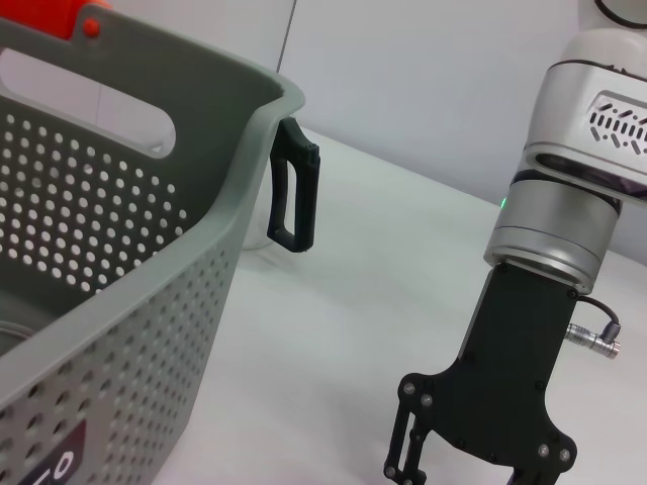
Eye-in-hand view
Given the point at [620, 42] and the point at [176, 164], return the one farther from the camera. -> the point at [176, 164]
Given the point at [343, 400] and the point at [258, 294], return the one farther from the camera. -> the point at [258, 294]
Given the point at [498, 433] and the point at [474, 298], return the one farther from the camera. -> the point at [474, 298]
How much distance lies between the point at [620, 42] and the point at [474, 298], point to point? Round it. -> 34 cm
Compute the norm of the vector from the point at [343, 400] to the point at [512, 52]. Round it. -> 58 cm
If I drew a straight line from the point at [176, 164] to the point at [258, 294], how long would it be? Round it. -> 18 cm
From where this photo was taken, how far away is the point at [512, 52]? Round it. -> 80 cm
